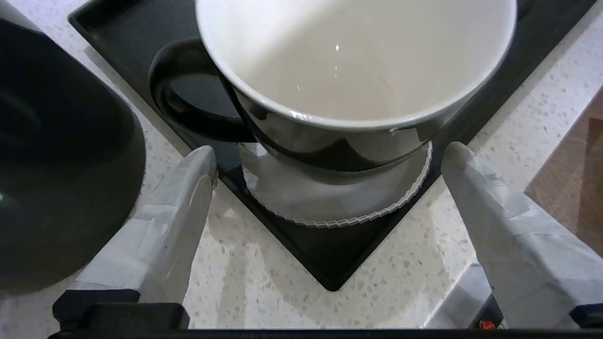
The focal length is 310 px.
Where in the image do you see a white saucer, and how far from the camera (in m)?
[330,197], 0.166 m

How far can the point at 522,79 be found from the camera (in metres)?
0.181

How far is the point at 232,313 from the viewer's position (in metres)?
0.162

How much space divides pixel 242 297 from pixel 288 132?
116mm

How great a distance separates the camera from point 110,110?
170 millimetres

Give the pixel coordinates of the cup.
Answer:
[358, 71]

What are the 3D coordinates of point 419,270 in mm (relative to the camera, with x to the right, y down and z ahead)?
(61, 51, 161)

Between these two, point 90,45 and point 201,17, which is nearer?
point 201,17

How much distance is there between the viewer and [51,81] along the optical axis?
130 millimetres

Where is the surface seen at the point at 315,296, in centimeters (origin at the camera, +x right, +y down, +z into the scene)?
(0.7, 6.5, 16.1)

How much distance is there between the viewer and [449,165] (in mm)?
123

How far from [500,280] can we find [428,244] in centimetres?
7.1

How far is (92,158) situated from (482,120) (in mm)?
208

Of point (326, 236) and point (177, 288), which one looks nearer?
point (177, 288)

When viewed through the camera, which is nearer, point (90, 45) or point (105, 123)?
point (105, 123)

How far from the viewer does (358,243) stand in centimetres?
16.1

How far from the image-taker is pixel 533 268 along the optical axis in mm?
79

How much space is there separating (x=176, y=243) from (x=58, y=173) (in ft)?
0.246

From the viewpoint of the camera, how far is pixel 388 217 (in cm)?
16.0
